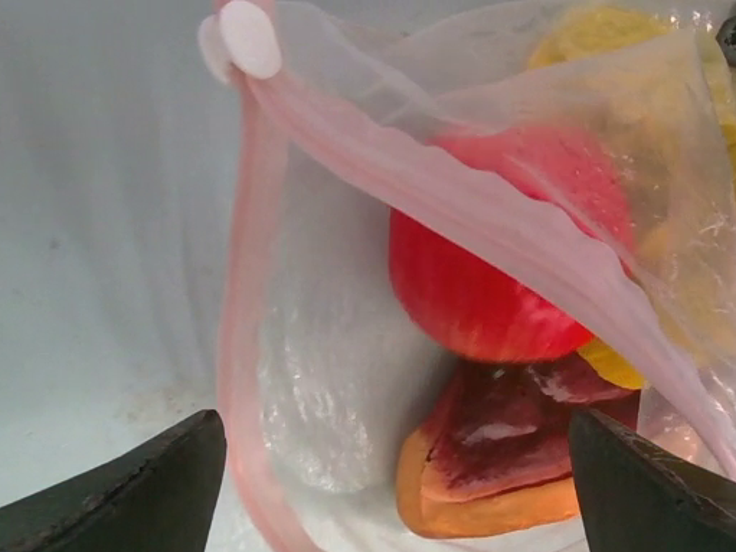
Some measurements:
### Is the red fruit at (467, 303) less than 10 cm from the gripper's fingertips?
Yes.

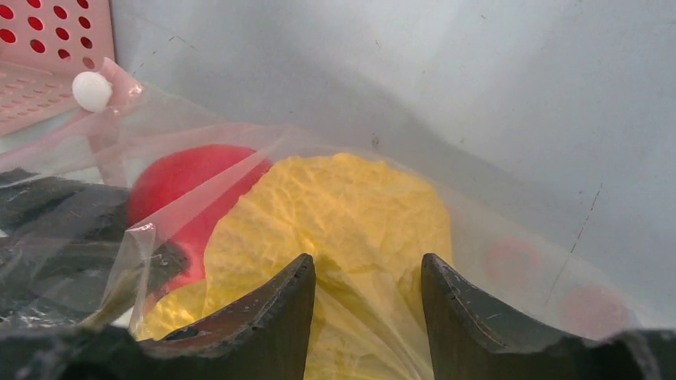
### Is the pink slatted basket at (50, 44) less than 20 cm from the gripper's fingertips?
No.

